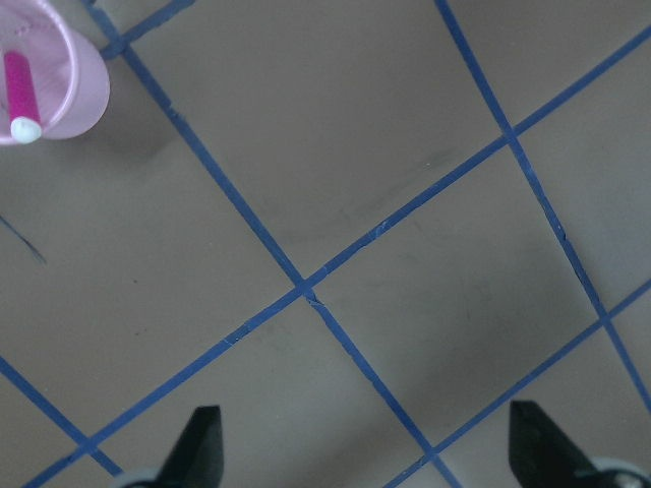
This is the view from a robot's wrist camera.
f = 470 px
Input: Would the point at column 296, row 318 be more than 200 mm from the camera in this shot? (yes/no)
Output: Yes
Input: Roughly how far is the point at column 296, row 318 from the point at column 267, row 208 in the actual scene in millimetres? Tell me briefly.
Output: 107 mm or so.
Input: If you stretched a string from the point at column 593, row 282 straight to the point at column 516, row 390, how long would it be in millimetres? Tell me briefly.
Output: roughly 142 mm
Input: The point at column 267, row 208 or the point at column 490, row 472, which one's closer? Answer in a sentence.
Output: I'd say the point at column 267, row 208.
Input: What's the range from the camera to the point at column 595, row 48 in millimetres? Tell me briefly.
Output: Maybe 441 mm.
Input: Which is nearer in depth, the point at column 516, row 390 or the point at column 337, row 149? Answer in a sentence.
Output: I'd say the point at column 337, row 149.
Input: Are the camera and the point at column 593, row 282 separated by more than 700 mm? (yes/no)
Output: No
